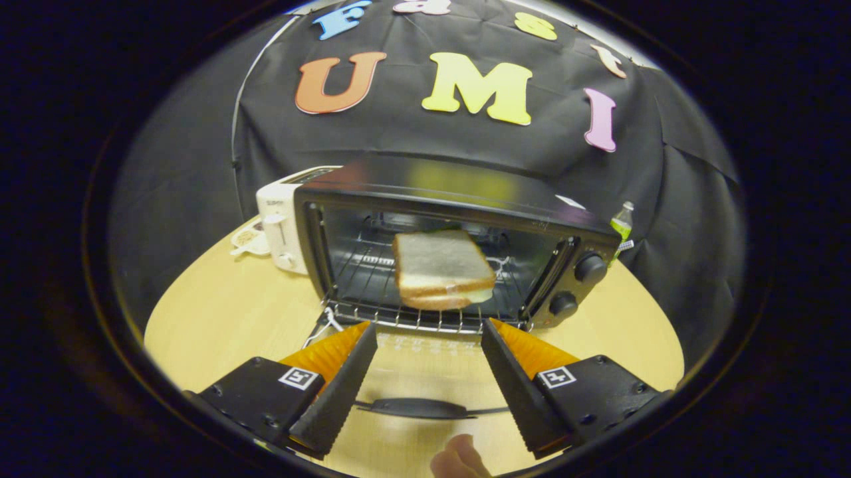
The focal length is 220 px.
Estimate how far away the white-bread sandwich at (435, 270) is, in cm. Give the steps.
Real span: about 9.6 cm
Edges: (396, 274), (489, 266)
Span in the image = sqrt((489 - 396)^2 + (274 - 266)^2) = 93 px
Distance = focal length * real span / span in the image = 220 * 9.6 / 93 = 22.7 cm
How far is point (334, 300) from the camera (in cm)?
22.6
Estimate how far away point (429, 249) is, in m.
0.242
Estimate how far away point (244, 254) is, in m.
0.321
